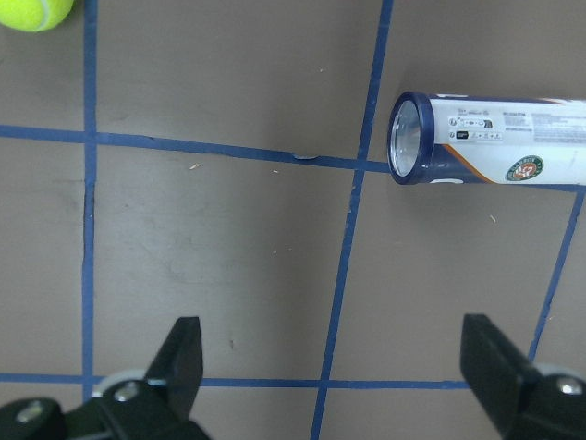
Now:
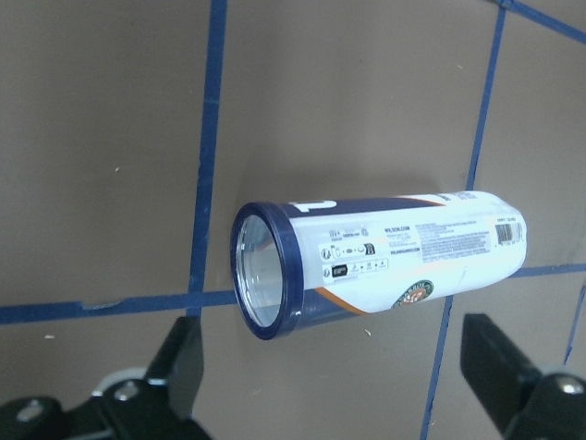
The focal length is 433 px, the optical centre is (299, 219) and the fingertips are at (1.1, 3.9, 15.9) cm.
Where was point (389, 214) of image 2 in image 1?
[510, 104]
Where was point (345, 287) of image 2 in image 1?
[466, 147]
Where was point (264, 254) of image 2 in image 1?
[413, 138]
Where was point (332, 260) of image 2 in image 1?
[457, 127]
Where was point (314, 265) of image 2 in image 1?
[443, 129]
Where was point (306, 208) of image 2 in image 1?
[444, 95]
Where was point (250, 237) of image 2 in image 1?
[403, 119]
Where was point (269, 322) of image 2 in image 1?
[407, 172]
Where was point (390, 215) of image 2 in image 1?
[511, 105]
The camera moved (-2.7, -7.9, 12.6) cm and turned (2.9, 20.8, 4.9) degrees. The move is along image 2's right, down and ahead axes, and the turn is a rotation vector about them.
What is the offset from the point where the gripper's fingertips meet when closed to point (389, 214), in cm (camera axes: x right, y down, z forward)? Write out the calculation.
In image 1: (510, 104)
Lens distortion: small
Corrected for the turn = (510, 104) rotated by (-2.9, -20.8, -4.9) degrees = (329, 128)
Shift in y = 128 − 214 = -86 px
Pixels from centre = 128 − 219 = -91 px
Depth = (focal length × move down − pixels from centre × move ahead) / shift = (433 × (-7.9) − (-91) × 12.6) / (-86) = (-3420.7 − (-1146.6)) / (-86) = -2274.1 / (-86) = 26.4 cm
Right of the camera = (x − centre x) × depth / focal length = (389 − 299) × 26.4 / 433 = 5.5 cm
Down from the camera = (y − centre y) × depth / focal length = (214 − 219) × 26.4 / 433 = -0.3 cm
From the fingertips = (right, down, depth) − fingertips = (5.5, -0.3, 26.4) − (1.1, 3.9, 15.9) = (4.4, -4.2, 10.5) cm
Is that point where the fingertips would close? no
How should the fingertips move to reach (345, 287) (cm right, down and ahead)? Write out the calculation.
In image 1: (466, 147)
Lens distortion: small
Corrected for the turn = (466, 147) rotated by (-2.9, -20.8, -4.9) degrees = (296, 167)
Shift in y = 167 − 287 = -120 px
Pixels from centre = 167 − 219 = -52 px
Depth = (focal length × move down − pixels from centre × move ahead) / shift = (433 × (-7.9) − (-52) × 12.6) / (-120) = (-3420.7 − (-655.2)) / (-120) = -2765.5 / (-120) = 23.0 cm
Right of the camera = (x − centre x) × depth / focal length = (345 − 299) × 23.0 / 433 = 2.4 cm
Down from the camera = (y − centre y) × depth / focal length = (287 − 219) × 23.0 / 433 = 3.6 cm
From the fingertips = (right, down, depth) − fingertips = (2.4, 3.6, 23.0) − (1.1, 3.9, 15.9) = (1.3, -0.3, 7.1) cm
Is that point where the fingertips would close? no
